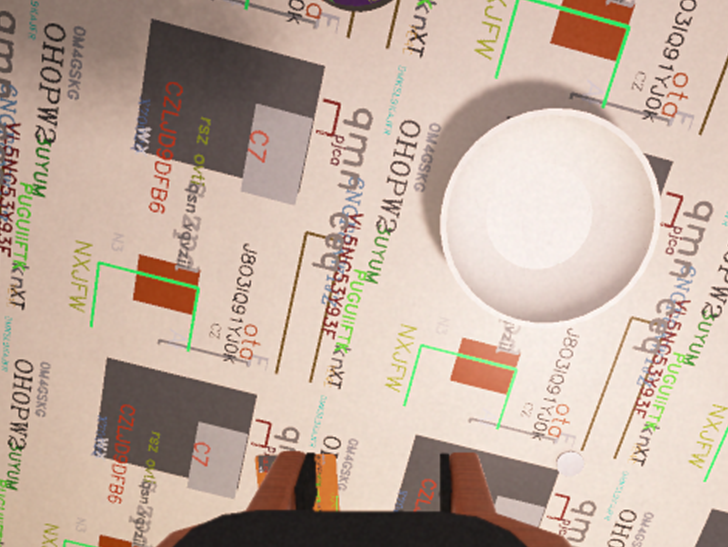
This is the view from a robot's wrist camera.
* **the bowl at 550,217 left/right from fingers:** right 0.09 meters
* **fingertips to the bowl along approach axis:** 0.23 meters
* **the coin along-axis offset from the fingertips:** 0.22 meters
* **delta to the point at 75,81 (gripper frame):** left 0.19 meters, up 0.10 meters, forward 0.23 meters
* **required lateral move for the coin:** right
